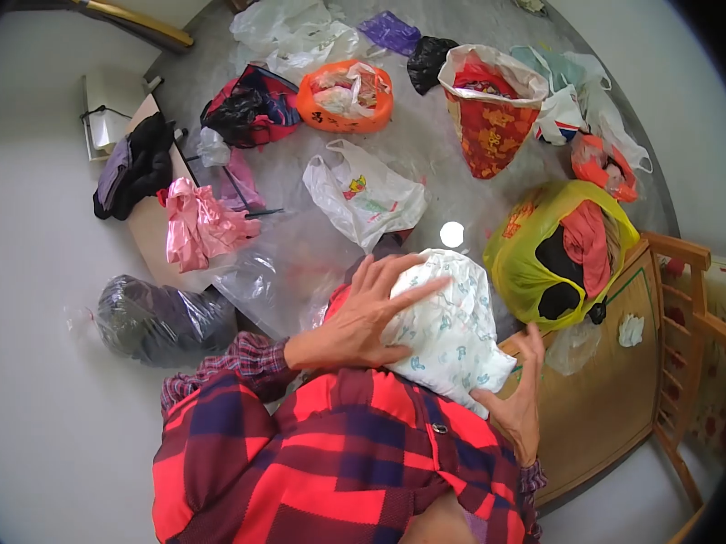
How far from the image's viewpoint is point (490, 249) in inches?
42.60

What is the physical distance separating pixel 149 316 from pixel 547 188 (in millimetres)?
1372

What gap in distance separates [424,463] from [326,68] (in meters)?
1.136

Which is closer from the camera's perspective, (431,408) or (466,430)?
(466,430)

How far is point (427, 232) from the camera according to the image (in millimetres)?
1193

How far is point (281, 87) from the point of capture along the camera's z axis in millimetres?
1073

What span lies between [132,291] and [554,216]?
4.175 feet

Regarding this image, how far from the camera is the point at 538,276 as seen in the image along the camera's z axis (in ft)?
2.102

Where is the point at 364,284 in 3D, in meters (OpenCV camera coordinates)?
(0.002, 0.014, 0.318)

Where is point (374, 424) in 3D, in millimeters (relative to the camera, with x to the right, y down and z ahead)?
(11, 118, 194)

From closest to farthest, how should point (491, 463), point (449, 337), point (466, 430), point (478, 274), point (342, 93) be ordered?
1. point (491, 463)
2. point (466, 430)
3. point (449, 337)
4. point (478, 274)
5. point (342, 93)

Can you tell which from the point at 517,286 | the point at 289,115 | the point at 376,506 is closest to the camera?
the point at 376,506

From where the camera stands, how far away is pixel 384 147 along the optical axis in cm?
111.4

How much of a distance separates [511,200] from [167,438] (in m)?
1.312

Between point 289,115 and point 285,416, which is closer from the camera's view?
point 285,416

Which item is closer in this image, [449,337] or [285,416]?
[285,416]

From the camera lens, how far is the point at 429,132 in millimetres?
1069

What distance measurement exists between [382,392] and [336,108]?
38.67 inches

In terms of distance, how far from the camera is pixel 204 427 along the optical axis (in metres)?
0.164

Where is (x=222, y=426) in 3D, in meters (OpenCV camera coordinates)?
(-0.107, 0.120, 0.173)

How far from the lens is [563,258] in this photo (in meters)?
0.666

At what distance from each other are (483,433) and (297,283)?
0.765 m

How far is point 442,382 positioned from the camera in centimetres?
30.3
